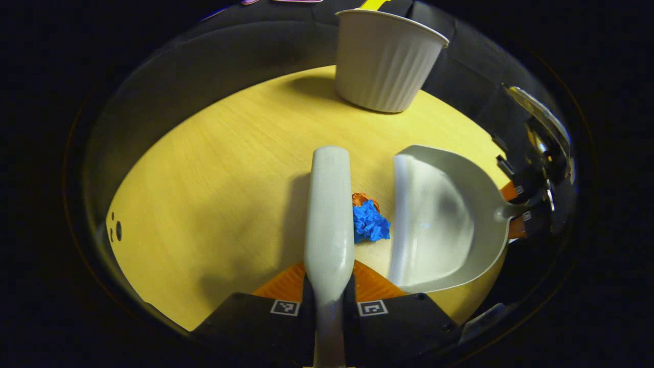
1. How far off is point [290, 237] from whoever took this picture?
~16.3 centimetres
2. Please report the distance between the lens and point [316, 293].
~8.6 centimetres
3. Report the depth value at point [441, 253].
~15.4 centimetres
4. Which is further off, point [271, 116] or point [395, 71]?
point [271, 116]
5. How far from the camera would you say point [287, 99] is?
~28.6 centimetres
